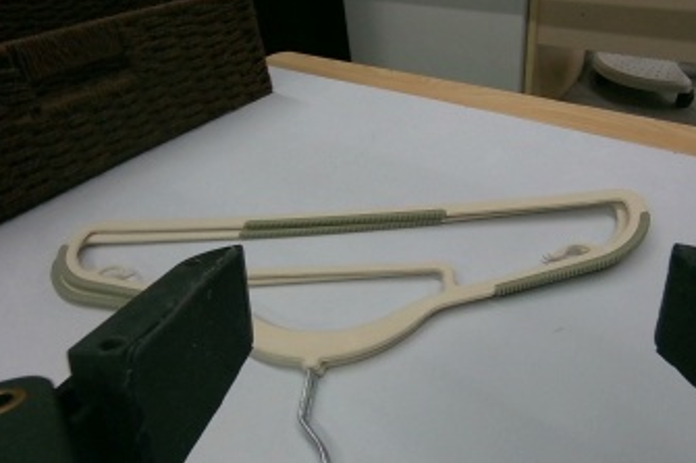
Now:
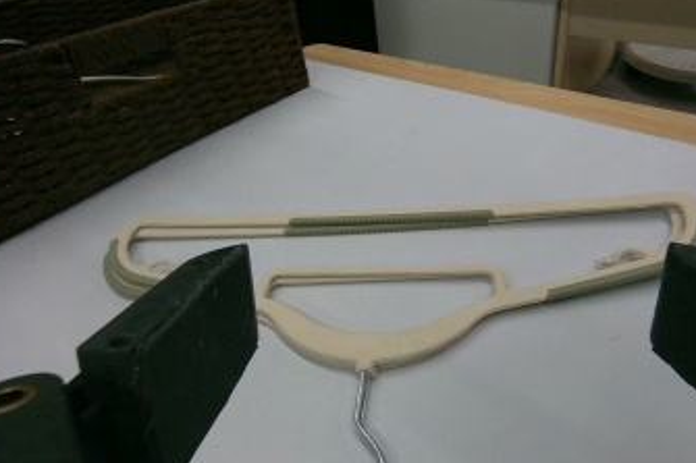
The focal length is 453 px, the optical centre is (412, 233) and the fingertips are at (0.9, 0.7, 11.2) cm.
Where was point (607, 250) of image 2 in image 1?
[555, 245]
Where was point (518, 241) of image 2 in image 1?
[469, 239]
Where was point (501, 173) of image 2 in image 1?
[457, 174]
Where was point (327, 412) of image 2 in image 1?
[272, 410]
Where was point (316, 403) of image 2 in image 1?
[262, 402]
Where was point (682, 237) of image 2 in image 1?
[625, 232]
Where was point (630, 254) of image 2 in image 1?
[576, 249]
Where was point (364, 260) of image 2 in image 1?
[317, 260]
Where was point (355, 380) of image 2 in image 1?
[301, 378]
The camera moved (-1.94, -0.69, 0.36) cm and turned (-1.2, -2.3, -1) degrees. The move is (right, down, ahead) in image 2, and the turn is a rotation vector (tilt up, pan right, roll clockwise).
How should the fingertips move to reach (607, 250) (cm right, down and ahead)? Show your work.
Same point in image 1: (555, 245)
Lens distortion: small
Without the rotation = (555, 245) rotated by (1.2, 2.3, 1) degrees = (575, 238)
Shift in x = 575 − 607 = -32 px
Pixels from centre = 575 − 412 = 163 px
Depth = (focal length × move right − pixels from centre × move ahead) ÷ shift = (453 × (-1.94) − 163 × 0.36) ÷ (-32) = (-878.82 − 58.68) ÷ (-32) = -937.5 ÷ (-32) = 29.3 cm
Right of the camera = (x − centre x) × depth ÷ focal length = (607 − 412) × 29.3 ÷ 453 = 12.6 cm
Down from the camera = (y − centre y) × depth ÷ focal length = (250 − 233) × 29.3 ÷ 453 = 1.1 cm
From the fingertips = (right, down, depth) − fingertips = (12.6, 1.1, 29.3) − (0.9, 0.7, 11.2) = (11.7, 0.4, 18.1) cm
If I closed now, would that point be between the fingertips? no
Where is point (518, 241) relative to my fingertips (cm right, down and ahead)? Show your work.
Same point in image 1: (469, 239)
Lens distortion: small
Without the rotation = (469, 239) rotated by (1.2, 2.3, 1) degrees = (488, 231)
Shift in x = 488 − 518 = -30 px
Pixels from centre = 488 − 412 = 76 px
Depth = (focal length × move right − pixels from centre × move ahead) ÷ shift = (453 × (-1.94) − 76 × 0.36) ÷ (-30) = (-878.82 − 27.36) ÷ (-30) = -906.18 ÷ (-30) = 30.2 cm
Right of the camera = (x − centre x) × depth ÷ focal length = (518 − 412) × 30.2 ÷ 453 = 7.1 cm
Down from the camera = (y − centre y) × depth ÷ focal length = (241 − 233) × 30.2 ÷ 453 = 0.5 cm
From the fingertips = (right, down, depth) − fingertips = (7.1, 0.5, 30.2) − (0.9, 0.7, 11.2) = (6.2, -0.2, 19.0) cm
If I closed now, would that point be between the fingertips? no
